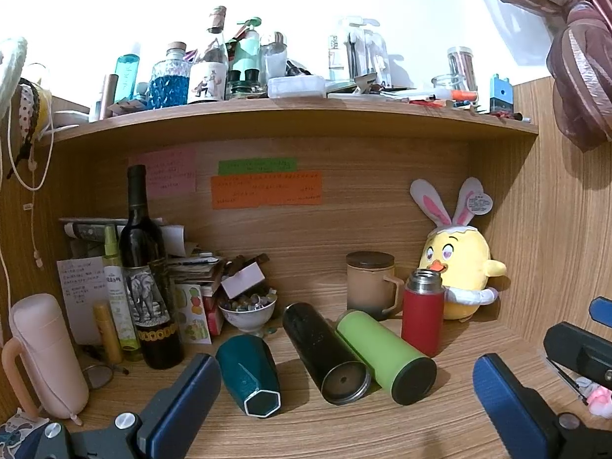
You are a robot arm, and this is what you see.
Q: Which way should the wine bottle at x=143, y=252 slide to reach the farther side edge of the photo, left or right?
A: Right.
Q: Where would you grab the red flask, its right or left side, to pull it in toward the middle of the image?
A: Left.
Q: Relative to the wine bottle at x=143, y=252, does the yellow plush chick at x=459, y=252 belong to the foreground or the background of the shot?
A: The background.
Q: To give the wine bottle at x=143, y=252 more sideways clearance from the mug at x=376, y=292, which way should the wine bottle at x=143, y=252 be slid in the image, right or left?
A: Left.
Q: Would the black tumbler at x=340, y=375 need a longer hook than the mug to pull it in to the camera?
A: No.
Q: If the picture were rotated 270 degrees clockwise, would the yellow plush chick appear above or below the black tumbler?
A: Above.
